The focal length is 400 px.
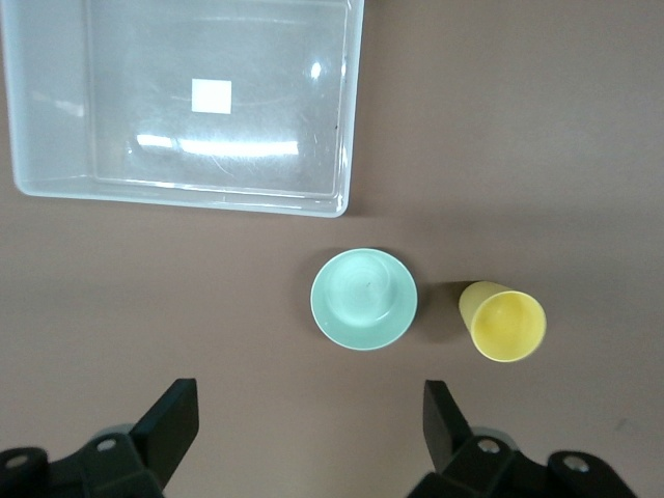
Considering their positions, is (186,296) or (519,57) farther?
(186,296)

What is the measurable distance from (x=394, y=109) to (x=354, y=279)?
204mm

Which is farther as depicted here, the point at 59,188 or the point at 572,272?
the point at 572,272

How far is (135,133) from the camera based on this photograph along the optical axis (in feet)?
1.53

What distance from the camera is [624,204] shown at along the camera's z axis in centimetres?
46.8

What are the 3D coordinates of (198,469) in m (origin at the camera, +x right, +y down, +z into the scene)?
(-0.189, 0.298, 0.551)

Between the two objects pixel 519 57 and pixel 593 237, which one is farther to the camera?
pixel 593 237

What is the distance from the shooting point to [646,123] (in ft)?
1.48

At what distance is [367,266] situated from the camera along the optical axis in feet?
1.61

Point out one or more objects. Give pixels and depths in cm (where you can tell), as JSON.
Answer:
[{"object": "mint bowl", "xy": [364, 299], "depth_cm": 50.0}, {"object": "yellow cup", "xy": [504, 321], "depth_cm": 47.5}, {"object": "clear box", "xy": [184, 99]}]

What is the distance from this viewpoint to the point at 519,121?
17.89 inches

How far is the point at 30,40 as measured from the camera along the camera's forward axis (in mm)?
380

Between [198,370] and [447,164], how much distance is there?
405 millimetres

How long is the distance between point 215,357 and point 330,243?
0.694 ft

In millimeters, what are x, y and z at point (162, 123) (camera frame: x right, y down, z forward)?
(-201, -151, 465)

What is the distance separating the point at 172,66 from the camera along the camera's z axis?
452 mm

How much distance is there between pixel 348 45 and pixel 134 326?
1.406ft

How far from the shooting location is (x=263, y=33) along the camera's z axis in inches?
17.43
